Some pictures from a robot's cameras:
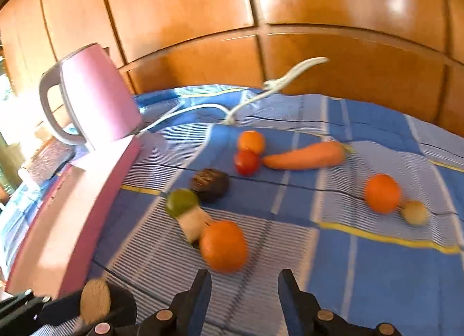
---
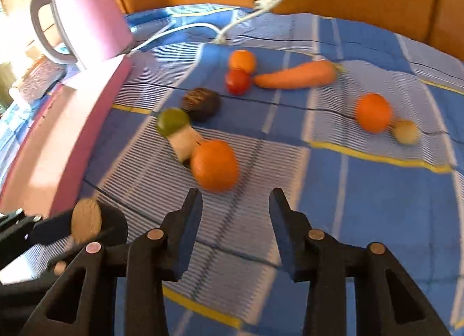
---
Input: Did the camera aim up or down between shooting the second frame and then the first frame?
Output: up
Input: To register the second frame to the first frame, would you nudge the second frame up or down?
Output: down
